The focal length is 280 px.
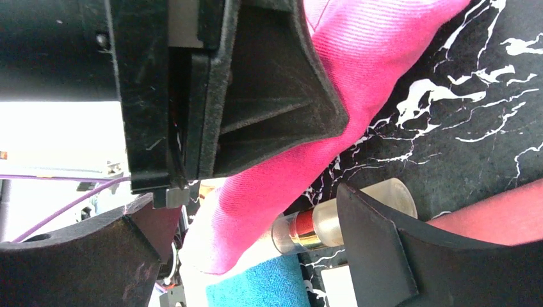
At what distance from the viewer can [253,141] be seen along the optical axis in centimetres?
11.6

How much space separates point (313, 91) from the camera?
0.372ft

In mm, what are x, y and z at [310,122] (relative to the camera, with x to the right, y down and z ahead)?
(18, -16, 128)

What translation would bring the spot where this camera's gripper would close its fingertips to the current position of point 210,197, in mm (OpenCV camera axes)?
(-31, 8, 27)

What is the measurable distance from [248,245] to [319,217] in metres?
0.06

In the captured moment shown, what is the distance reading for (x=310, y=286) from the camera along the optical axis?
25.8cm

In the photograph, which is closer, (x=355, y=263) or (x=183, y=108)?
(x=183, y=108)

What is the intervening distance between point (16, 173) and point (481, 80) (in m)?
0.78

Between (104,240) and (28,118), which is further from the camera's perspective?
(28,118)

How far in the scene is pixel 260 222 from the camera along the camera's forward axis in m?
0.18

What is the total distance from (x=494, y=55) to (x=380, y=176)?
0.11 m

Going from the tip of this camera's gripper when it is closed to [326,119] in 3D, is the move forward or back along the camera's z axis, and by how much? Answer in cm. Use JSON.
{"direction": "back", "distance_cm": 1.9}

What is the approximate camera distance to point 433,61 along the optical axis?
205mm

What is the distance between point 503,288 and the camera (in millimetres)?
48

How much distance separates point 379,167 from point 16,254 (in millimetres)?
220

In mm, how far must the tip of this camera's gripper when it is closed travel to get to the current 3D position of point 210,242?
61

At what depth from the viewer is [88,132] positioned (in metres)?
0.61

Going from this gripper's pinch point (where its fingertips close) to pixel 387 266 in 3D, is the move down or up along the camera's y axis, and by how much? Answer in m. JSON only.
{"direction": "down", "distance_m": 0.017}

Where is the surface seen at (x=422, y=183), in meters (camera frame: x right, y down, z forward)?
(0.110, 0.020, 0.201)

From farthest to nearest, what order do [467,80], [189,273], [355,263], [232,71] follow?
[189,273] → [467,80] → [355,263] → [232,71]

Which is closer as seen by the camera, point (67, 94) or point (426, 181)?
point (67, 94)

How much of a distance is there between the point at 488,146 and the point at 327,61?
136 millimetres

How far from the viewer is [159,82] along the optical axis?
2.41 inches

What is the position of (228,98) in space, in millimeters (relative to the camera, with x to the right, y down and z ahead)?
(-15, -21, 98)

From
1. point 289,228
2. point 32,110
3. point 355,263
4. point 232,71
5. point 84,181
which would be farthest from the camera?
point 84,181

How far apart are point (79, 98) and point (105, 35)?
0.02 m

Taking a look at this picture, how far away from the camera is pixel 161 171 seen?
78 mm
